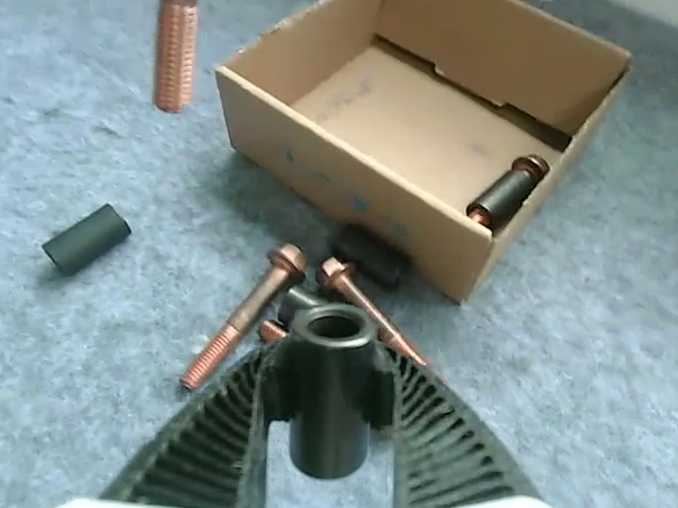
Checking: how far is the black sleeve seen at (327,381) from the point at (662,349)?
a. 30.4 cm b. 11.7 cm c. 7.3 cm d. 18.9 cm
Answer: d
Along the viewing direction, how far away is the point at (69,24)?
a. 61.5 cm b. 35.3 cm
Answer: b
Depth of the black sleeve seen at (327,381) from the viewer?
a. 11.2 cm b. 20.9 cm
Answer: a
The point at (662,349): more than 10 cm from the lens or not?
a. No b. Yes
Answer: b
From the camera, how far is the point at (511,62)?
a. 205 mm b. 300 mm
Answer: b
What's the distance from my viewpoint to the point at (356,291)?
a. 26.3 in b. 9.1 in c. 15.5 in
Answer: b
